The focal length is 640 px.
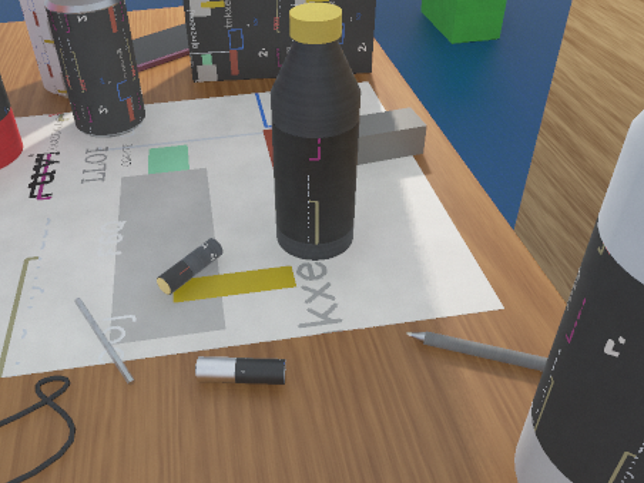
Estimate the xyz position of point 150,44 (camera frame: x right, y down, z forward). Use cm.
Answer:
(-19.7, -22.6, 71.2)

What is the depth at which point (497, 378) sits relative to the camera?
0.37 meters

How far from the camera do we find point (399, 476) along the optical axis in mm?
322

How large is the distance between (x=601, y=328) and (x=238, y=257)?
263 mm

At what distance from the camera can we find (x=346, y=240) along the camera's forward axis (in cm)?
44.6

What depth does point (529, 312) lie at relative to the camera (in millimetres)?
410

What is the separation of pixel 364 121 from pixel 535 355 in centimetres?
24.8

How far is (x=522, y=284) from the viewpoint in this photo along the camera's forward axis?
42.9 cm

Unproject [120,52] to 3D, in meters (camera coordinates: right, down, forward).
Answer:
(-0.172, -0.162, 0.527)

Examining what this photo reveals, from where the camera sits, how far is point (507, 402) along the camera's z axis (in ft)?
1.17

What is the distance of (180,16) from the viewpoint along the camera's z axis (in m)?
0.80

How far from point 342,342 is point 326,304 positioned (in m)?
0.03

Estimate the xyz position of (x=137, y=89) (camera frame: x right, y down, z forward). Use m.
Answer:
(-0.168, -0.139, 0.564)

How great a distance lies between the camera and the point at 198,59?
0.64 metres

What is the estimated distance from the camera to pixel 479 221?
48.0 centimetres
